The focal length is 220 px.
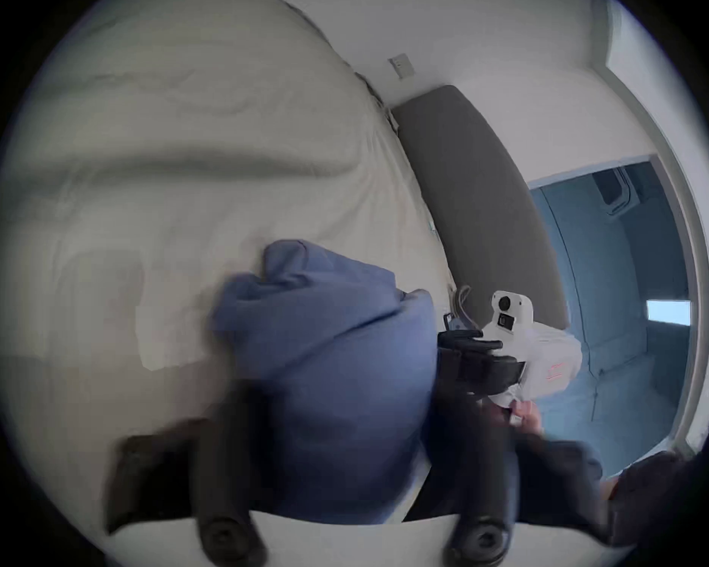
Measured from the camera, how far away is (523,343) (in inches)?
6.29

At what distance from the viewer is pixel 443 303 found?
0.56 metres

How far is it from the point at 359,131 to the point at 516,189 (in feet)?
2.57

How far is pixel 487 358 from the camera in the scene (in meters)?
0.15

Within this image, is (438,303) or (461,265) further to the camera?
(461,265)

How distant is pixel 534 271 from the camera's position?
0.67 m

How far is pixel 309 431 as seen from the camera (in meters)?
0.07

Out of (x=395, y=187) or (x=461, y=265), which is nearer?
(x=395, y=187)

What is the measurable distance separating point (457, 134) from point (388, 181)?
83.7 centimetres

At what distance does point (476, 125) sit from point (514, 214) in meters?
0.53

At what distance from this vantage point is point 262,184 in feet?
0.42

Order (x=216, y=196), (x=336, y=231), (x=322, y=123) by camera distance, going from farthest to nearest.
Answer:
1. (x=322, y=123)
2. (x=336, y=231)
3. (x=216, y=196)

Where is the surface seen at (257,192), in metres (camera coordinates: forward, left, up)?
(0.125, 0.064, 0.060)

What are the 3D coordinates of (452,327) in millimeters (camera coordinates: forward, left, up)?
(575, -283, -130)

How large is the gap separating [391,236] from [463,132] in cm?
101.1

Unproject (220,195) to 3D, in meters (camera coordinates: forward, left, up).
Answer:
(0.101, 0.076, 0.050)

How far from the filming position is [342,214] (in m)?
0.21

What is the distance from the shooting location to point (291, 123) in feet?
0.57

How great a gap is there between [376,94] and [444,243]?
1.00 metres

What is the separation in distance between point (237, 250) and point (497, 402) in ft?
0.85

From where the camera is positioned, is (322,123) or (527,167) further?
(527,167)

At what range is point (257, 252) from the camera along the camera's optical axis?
0.383 feet

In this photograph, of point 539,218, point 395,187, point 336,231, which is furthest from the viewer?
point 539,218
